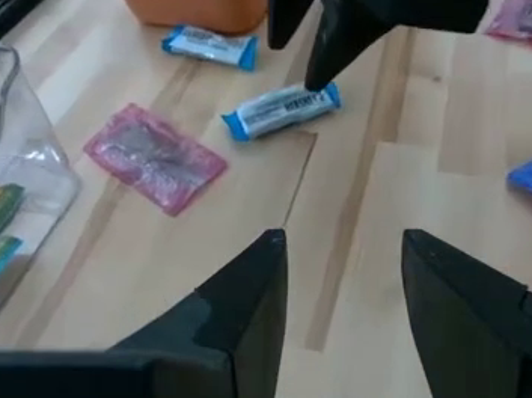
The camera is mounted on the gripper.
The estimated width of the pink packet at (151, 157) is 5.4 cm.
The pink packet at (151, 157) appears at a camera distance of 36.3 cm.
